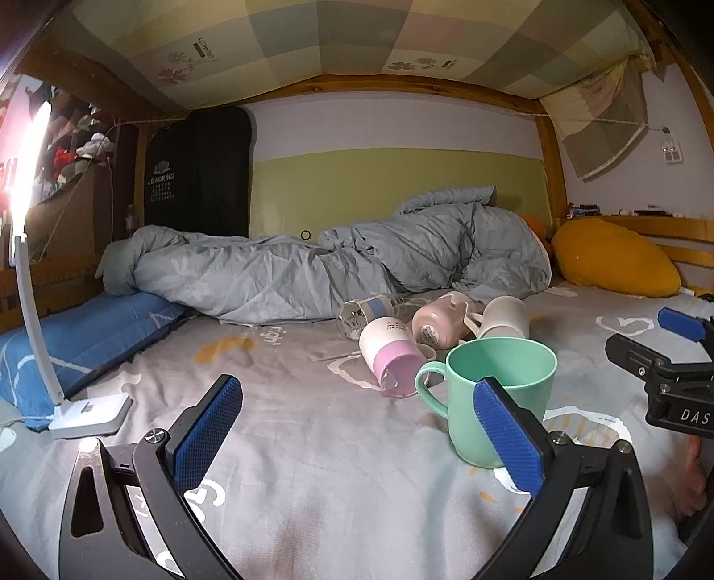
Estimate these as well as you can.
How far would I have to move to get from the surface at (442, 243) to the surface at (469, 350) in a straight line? 612 mm
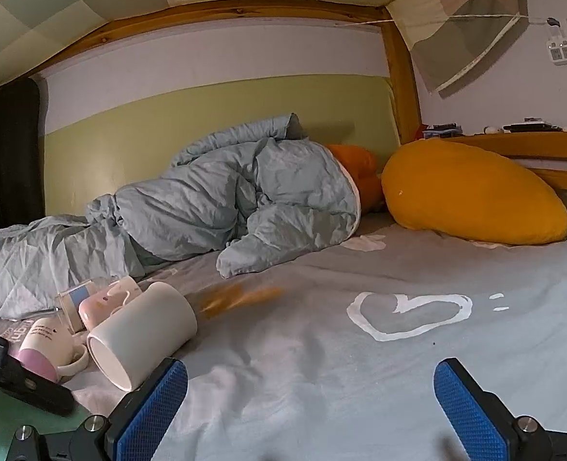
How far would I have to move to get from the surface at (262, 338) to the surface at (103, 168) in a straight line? 949 mm
